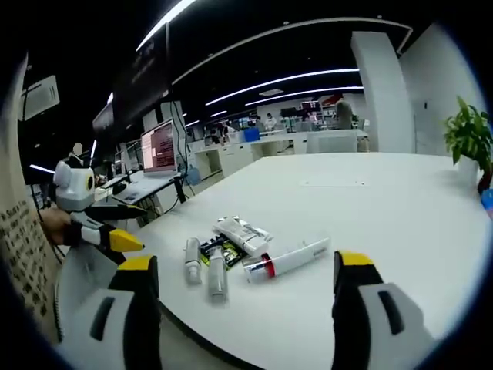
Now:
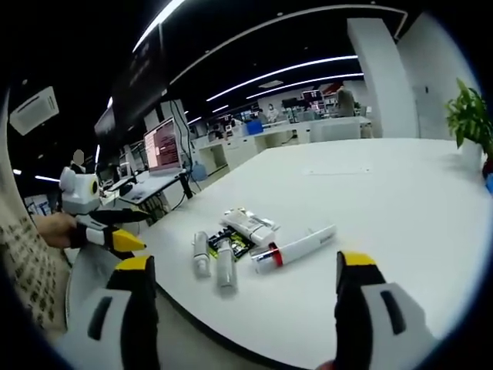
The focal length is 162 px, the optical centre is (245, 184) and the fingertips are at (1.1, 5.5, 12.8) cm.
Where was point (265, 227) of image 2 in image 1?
[258, 237]
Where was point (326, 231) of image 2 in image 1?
[320, 244]
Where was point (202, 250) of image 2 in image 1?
[194, 256]
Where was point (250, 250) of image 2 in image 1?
[243, 259]
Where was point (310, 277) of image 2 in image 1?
[303, 289]
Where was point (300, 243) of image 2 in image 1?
[293, 255]
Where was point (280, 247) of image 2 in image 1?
[273, 258]
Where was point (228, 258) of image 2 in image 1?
[220, 266]
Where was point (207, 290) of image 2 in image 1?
[198, 297]
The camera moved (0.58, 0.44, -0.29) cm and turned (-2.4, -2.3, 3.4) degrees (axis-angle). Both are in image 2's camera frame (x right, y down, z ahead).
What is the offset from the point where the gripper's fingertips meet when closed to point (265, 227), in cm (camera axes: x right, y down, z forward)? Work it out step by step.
In image 1: (258, 237)
Lens distortion: small
Without the rotation = (258, 237) rotated by (2.4, 2.3, -3.4) degrees = (267, 229)
Shift in x = 267 - 265 = 2 px, too small to triangulate
Estimated depth ≈ 32.4 cm
Right of the camera ≈ 4.2 cm
Down from the camera ≈ 9.0 cm
Offset = (right, down, depth) - fingertips = (4.2, 9.0, 32.4) - (1.1, 5.5, 12.8) = (3.1, 3.5, 19.6) cm
If I closed now, would that point be between the fingertips? no
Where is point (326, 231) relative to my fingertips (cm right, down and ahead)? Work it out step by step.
In image 1: (320, 244)
Lens distortion: too large to triangulate
Estimated depth ≈ 25.3 cm
Right of the camera ≈ 14.5 cm
Down from the camera ≈ 8.5 cm
Offset = (right, down, depth) - fingertips = (14.5, 8.5, 25.3) - (1.1, 5.5, 12.8) = (13.4, 3.0, 12.5) cm
If I closed now, would that point be between the fingertips? no
